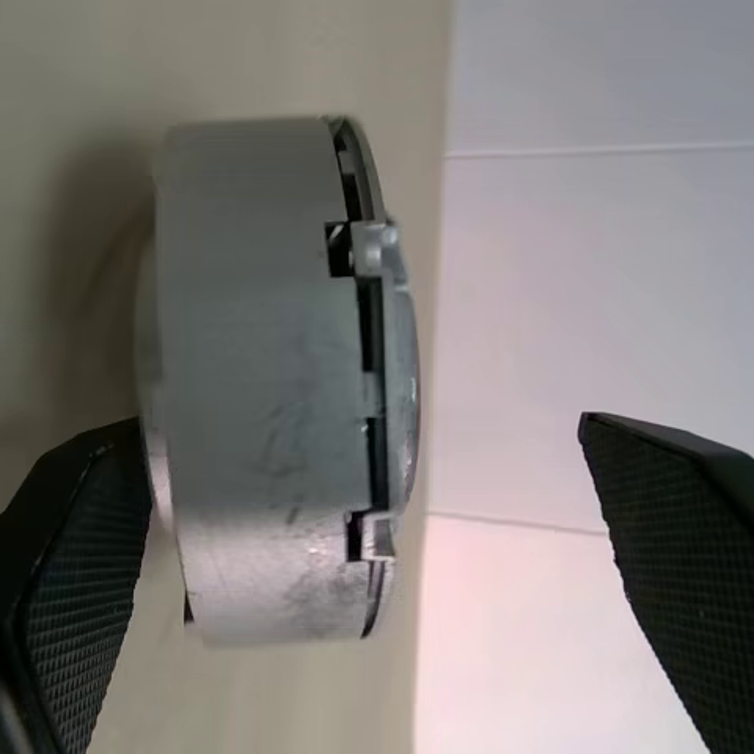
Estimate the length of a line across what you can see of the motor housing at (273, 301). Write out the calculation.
Physical size ≈ 8.5 cm
Edge pixels: (263, 119), (294, 640)
Size in pixels = √((294 − 263)² + (640 − 119)²) = 522 px
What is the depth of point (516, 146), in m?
0.539
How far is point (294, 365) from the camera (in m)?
0.078
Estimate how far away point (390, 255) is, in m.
0.085
